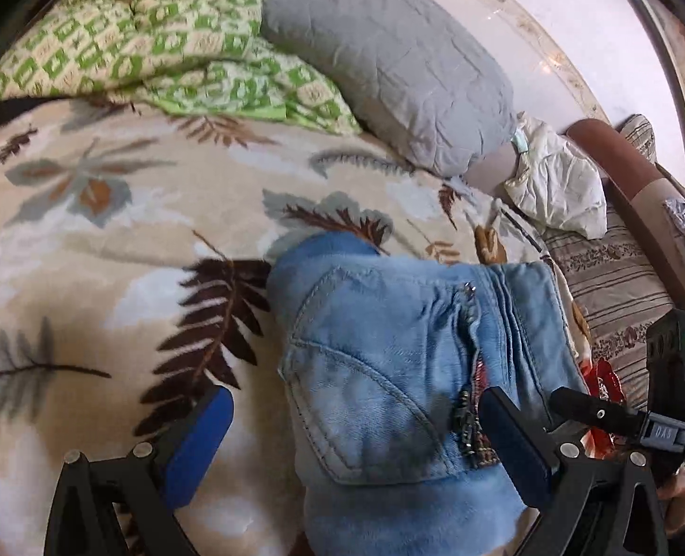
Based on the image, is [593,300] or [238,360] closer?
[238,360]

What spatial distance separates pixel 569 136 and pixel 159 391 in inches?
52.61

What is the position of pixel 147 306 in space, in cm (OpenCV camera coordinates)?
(-11.5, 1.4, 14.2)

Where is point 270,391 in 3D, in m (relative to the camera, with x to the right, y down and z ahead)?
(-0.042, 0.064, 0.152)

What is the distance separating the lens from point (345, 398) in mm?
108

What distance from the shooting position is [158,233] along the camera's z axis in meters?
0.175

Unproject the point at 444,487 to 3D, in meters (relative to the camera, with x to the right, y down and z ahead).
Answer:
(0.040, 0.083, 0.087)

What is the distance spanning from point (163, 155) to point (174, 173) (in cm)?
3.4

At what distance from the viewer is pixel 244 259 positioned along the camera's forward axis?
0.660 feet

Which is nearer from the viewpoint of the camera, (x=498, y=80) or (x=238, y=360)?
(x=238, y=360)

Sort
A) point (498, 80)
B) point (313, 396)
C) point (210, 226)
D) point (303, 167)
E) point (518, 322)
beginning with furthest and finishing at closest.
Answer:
point (498, 80) > point (303, 167) > point (210, 226) > point (518, 322) > point (313, 396)

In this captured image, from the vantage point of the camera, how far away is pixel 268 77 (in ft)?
1.158

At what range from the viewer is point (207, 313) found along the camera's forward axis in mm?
162

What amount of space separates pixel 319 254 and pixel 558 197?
0.809 m

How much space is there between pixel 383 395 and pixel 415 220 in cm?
29.9

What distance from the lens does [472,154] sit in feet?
1.509

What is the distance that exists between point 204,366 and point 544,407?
210mm

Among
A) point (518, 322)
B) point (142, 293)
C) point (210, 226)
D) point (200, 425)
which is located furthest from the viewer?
point (210, 226)

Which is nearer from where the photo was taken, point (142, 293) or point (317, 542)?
point (317, 542)

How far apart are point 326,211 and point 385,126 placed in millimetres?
264

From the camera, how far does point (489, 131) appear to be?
480 millimetres

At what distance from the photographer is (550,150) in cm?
62.2

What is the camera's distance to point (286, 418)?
0.479 ft
